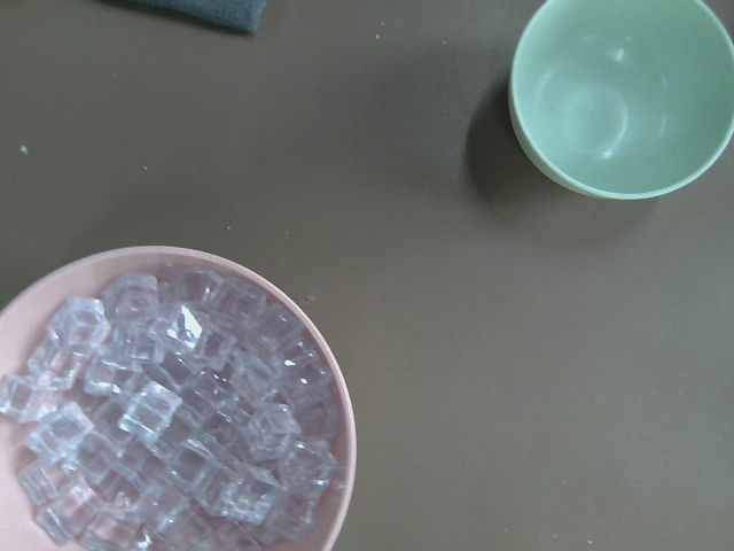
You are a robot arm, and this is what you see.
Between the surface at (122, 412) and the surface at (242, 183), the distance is 0.162 m.
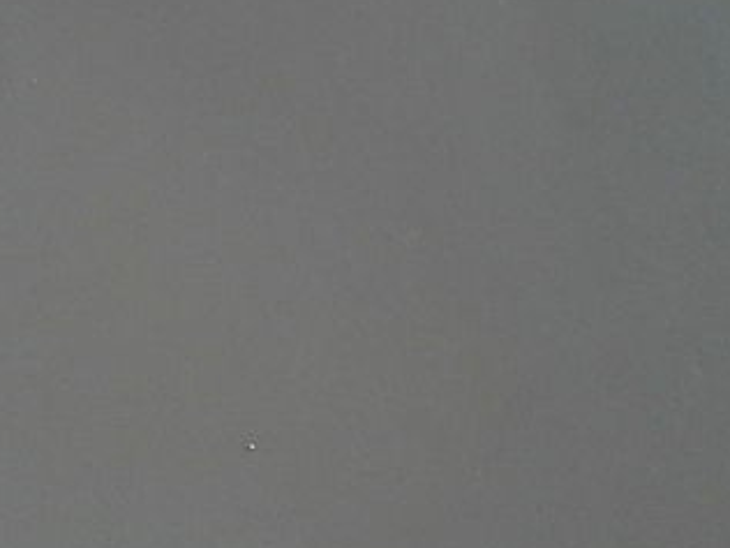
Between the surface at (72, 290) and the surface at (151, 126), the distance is 0.068 m.
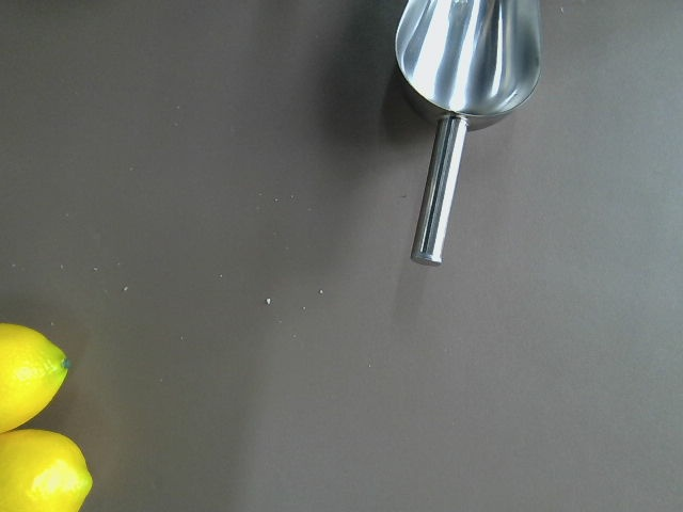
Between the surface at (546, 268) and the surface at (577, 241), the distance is 0.030 m.
